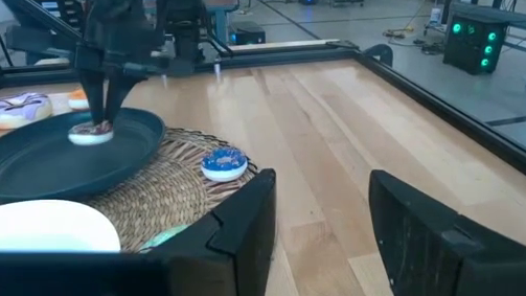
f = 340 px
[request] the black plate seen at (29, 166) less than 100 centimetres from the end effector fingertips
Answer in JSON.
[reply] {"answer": true}
